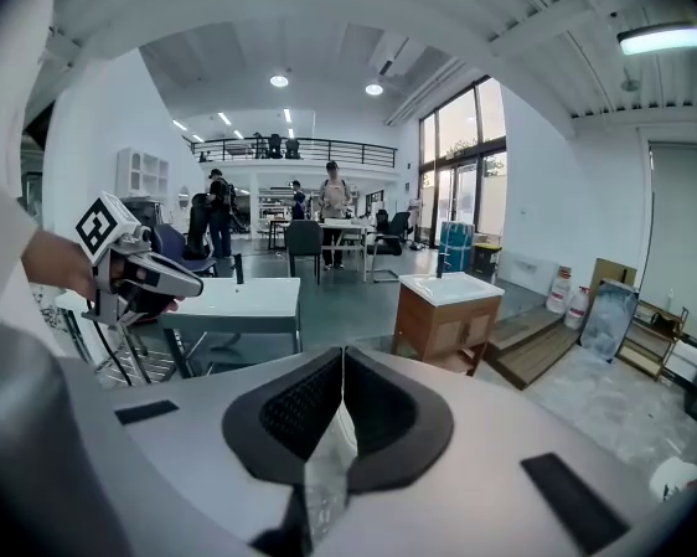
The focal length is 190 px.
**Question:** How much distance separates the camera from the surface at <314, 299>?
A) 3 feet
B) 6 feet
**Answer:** B) 6 feet

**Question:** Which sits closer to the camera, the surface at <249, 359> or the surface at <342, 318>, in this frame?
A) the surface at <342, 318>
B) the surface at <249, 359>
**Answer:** B) the surface at <249, 359>

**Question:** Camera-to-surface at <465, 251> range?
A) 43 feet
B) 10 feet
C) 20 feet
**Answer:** B) 10 feet

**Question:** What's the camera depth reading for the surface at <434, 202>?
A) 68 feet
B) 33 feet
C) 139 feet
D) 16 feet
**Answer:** D) 16 feet

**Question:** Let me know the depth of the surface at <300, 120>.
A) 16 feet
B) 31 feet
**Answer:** A) 16 feet

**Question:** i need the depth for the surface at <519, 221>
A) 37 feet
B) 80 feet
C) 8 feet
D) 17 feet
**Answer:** C) 8 feet

